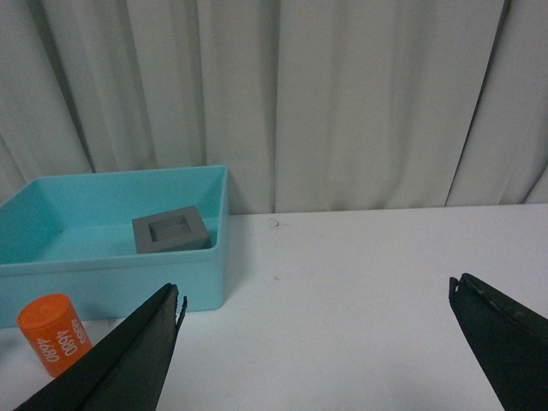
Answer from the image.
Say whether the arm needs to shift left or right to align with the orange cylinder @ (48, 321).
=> left
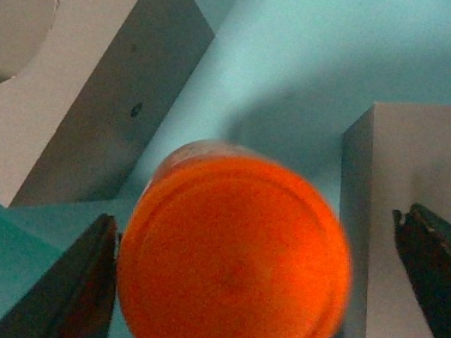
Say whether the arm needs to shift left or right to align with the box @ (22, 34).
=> left
